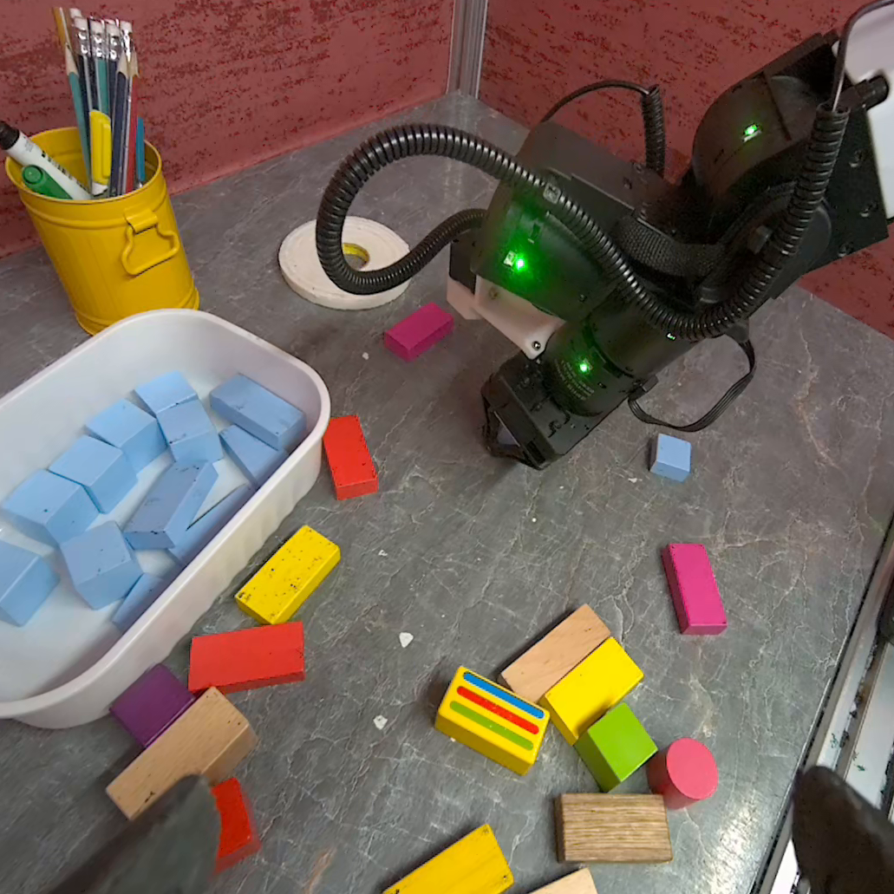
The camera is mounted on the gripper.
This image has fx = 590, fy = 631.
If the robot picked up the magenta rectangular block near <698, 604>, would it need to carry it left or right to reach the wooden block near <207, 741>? left
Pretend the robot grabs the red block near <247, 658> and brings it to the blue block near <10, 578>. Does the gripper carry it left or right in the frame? left
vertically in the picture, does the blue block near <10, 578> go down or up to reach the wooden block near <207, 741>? down
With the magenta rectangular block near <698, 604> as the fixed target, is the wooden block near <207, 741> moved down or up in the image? up
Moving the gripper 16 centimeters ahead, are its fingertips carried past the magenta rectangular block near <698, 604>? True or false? false
